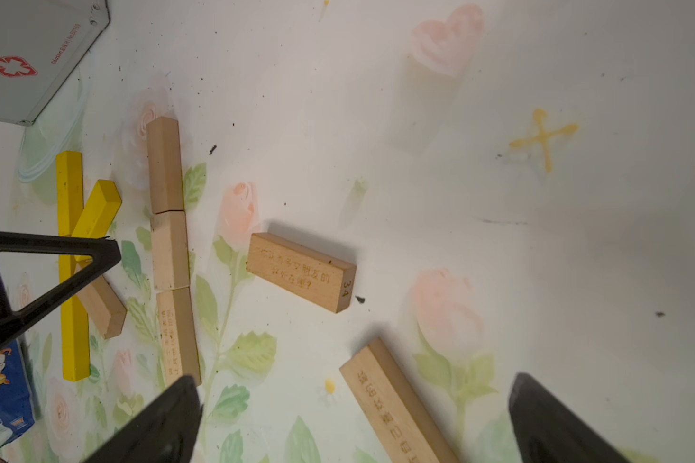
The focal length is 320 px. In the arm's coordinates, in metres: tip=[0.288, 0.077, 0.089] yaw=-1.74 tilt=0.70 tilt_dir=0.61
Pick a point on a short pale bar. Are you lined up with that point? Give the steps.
Short pale bar: pixel (105, 308)
Where the gripper would land if lowered straight down: (436, 310)
Gap right in the image ≈ -0.324 m
Gap up in the image ≈ -0.043 m
Image right, in the arm's axes = (cos(yaw), sin(yaw)) = (cos(-1.74), sin(-1.74)) = (-0.168, -0.986)
Image up, in the arm's axes = (-sin(yaw), cos(yaw)) = (0.986, -0.168)
Move = gap right * image right + gap up * image up = -0.324 * (-0.168, -0.986) + (-0.043) * (0.986, -0.168) = (0.012, 0.327) m
New position = tip + move = (0.288, 0.077) + (0.012, 0.327) = (0.300, 0.404) m
Distance to move = sqrt(0.012^2 + 0.327^2) = 0.327 m
Lined up (within 0.02 m)? 0.327 >= 0.02, so no
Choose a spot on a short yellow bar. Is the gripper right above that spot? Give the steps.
Short yellow bar: pixel (101, 205)
Where the gripper would land if lowered straight down: (436, 310)
Gap right in the image ≈ -0.336 m
Gap up in the image ≈ 0.052 m
Image right, in the arm's axes = (cos(yaw), sin(yaw)) = (cos(-1.74), sin(-1.74)) = (-0.168, -0.986)
Image up, in the arm's axes = (-sin(yaw), cos(yaw)) = (0.986, -0.168)
Move = gap right * image right + gap up * image up = -0.336 * (-0.168, -0.986) + 0.052 * (0.986, -0.168) = (0.108, 0.323) m
New position = tip + move = (0.288, 0.077) + (0.108, 0.323) = (0.396, 0.400) m
Distance to move = sqrt(0.108^2 + 0.323^2) = 0.341 m
Lined up (within 0.02 m)? 0.341 >= 0.02, so no
